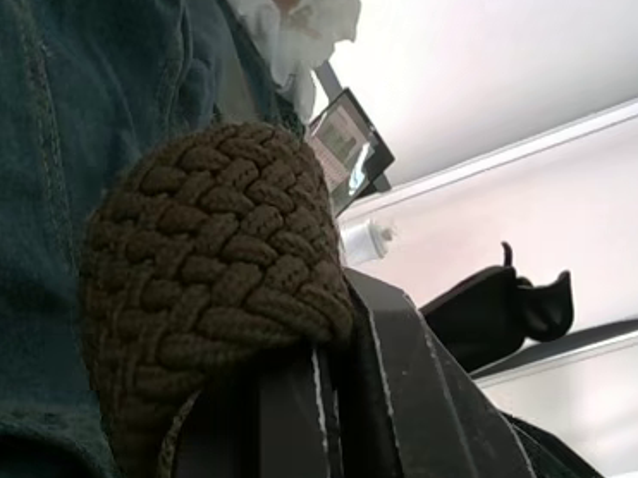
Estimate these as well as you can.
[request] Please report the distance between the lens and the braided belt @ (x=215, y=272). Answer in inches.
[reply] 2.9 inches.
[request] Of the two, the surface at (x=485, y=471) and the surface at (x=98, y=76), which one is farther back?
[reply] The surface at (x=98, y=76).
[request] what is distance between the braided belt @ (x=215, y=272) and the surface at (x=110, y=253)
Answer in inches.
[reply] 0.6 inches.
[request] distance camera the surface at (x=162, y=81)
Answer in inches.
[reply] 12.4 inches.
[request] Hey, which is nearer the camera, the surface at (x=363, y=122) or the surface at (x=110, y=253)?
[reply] The surface at (x=110, y=253).
